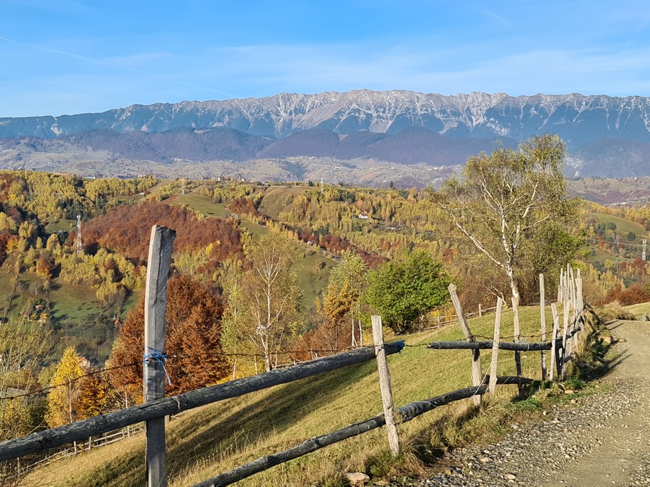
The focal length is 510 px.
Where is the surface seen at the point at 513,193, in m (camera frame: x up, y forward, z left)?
(3.59, 36.50, -13.44)

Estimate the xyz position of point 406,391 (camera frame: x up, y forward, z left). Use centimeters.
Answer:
(-543, 1883, -299)

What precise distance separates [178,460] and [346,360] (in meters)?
14.6

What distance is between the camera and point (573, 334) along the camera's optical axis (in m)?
17.2

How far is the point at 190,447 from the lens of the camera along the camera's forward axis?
22.4 metres

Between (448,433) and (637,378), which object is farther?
(637,378)

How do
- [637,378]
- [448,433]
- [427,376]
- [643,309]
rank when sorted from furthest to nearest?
1. [643,309]
2. [427,376]
3. [637,378]
4. [448,433]

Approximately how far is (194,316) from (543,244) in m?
34.8

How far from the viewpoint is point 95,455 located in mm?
28562

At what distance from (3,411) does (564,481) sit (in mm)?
17425

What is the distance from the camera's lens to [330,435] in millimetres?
7699

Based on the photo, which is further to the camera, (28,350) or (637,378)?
(28,350)

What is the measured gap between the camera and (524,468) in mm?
7961

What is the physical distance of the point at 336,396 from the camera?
23062 mm

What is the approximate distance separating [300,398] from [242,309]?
20298mm

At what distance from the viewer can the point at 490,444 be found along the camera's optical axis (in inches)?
351

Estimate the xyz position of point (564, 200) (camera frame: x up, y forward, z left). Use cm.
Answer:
(315, 3769, -1761)

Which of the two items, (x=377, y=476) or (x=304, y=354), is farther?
(x=304, y=354)

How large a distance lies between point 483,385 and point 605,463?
9.74ft

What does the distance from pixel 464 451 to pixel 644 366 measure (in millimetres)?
11911

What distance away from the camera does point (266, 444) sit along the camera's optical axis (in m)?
13.5

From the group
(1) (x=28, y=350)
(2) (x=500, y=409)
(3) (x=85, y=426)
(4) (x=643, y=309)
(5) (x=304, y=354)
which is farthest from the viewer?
(5) (x=304, y=354)

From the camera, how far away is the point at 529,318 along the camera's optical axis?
29422 millimetres
